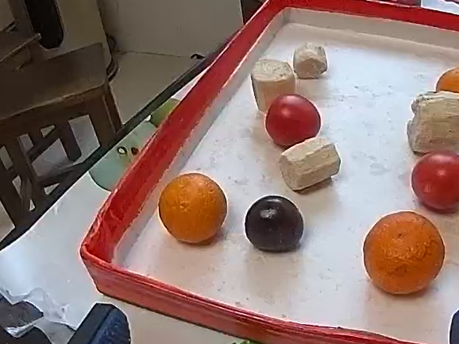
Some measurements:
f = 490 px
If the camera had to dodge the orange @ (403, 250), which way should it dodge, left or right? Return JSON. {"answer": "left"}
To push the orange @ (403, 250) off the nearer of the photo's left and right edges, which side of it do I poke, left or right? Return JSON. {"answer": "left"}
